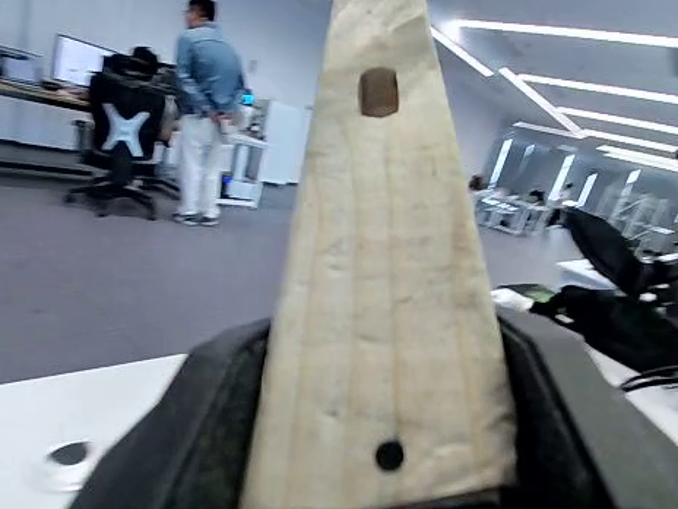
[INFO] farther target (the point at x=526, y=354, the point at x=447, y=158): the point at x=447, y=158
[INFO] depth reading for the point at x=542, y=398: 0.059 m
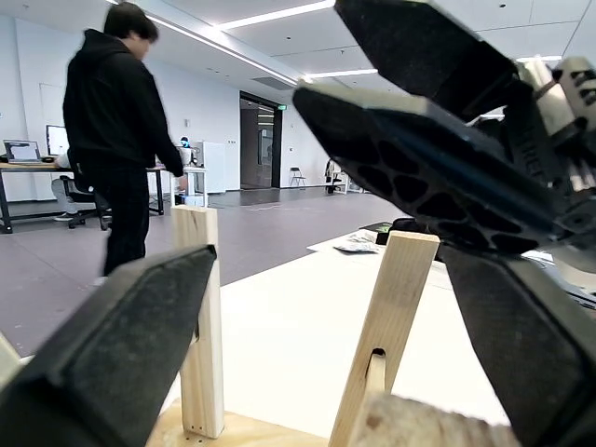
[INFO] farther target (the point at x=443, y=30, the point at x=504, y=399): the point at x=443, y=30
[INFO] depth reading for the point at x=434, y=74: 0.120 m
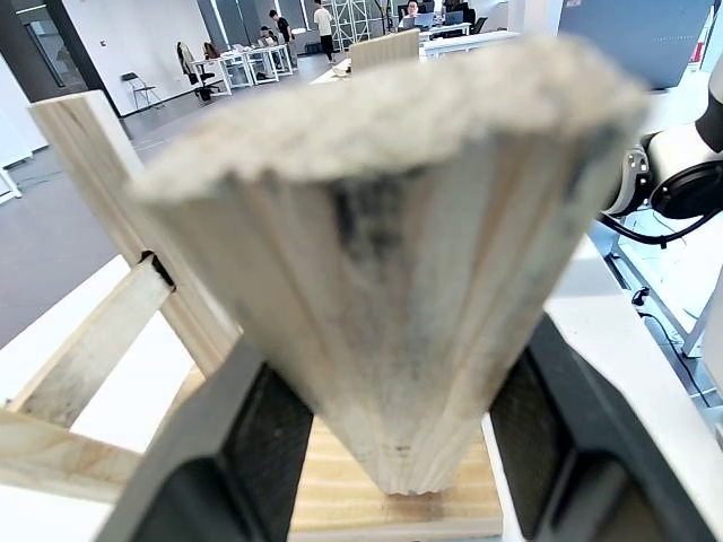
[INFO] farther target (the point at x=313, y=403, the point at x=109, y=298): the point at x=109, y=298
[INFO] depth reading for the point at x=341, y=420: 0.077 m
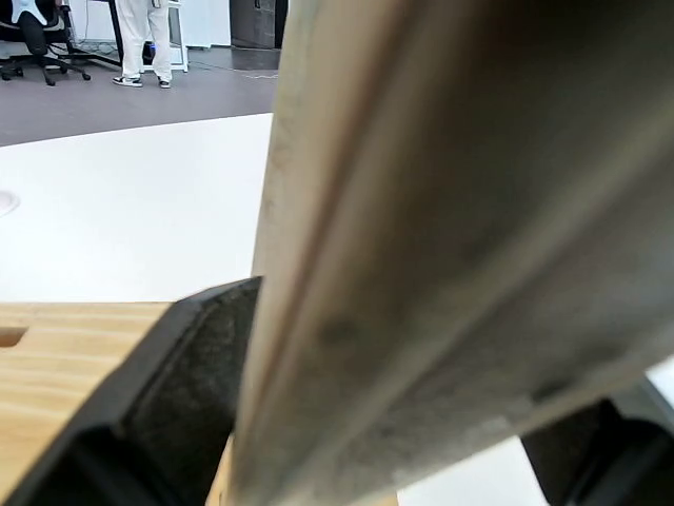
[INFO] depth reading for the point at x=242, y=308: 0.074 m
